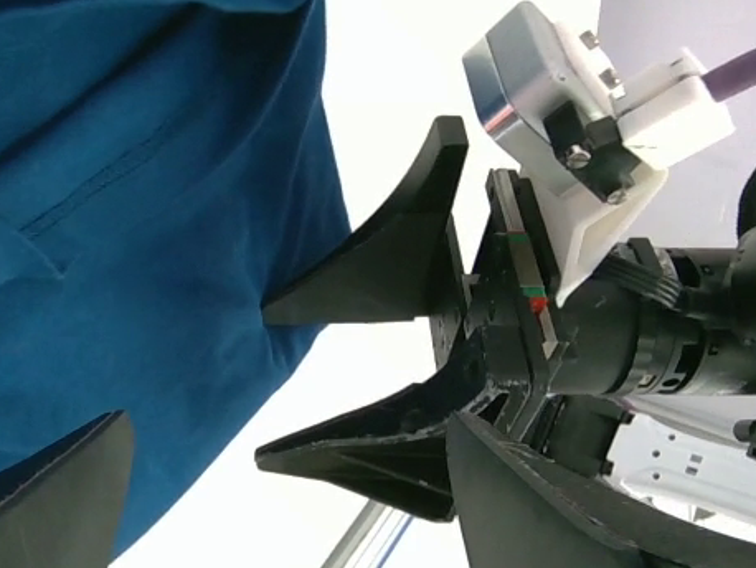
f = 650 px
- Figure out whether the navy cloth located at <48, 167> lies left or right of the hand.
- left
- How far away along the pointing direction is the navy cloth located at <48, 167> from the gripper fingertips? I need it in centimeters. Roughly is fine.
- 7cm
